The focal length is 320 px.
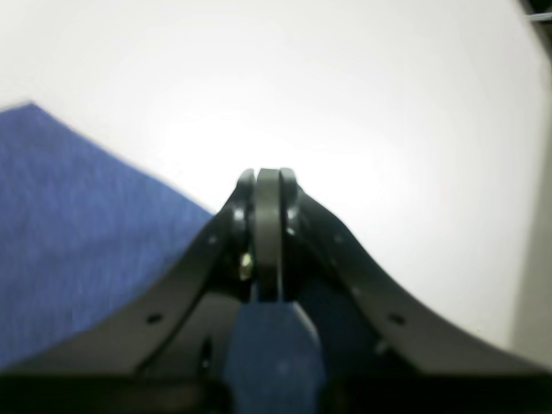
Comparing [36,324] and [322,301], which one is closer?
[322,301]

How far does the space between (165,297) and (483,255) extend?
22.8 centimetres

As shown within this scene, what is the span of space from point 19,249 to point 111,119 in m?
0.097

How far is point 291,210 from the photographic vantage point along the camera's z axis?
9.7 cm

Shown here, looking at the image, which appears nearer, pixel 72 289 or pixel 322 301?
pixel 322 301

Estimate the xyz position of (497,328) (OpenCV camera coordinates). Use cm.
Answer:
(15.1, 8.3, 20.6)

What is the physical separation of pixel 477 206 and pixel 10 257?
30.9cm

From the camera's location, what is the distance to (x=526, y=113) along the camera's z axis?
244 millimetres

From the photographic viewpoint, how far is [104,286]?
19.4 centimetres

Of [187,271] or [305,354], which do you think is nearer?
[187,271]

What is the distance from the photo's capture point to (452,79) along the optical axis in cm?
24.5

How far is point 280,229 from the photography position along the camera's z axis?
0.096 metres

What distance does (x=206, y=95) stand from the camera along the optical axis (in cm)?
22.5

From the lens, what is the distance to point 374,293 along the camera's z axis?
0.212ft

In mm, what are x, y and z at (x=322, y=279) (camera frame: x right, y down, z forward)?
(12, 18, 79)

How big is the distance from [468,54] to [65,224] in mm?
322

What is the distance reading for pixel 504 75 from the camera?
250 mm

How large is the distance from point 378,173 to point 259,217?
0.499 feet

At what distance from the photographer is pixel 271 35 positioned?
9.41 inches

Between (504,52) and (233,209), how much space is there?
29.1 cm

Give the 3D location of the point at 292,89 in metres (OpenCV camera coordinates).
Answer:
(0.013, -0.086, 0.232)
